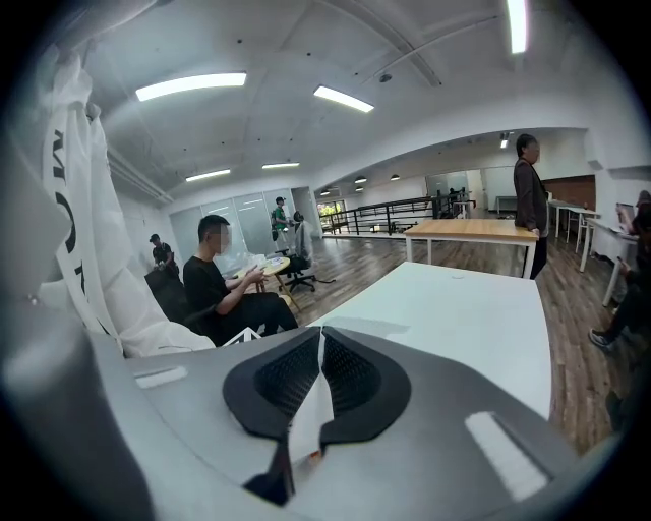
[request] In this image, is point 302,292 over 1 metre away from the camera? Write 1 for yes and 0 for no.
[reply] 1
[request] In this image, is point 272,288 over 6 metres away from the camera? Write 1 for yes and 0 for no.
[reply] 0
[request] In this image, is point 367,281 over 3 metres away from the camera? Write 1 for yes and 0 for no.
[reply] 0
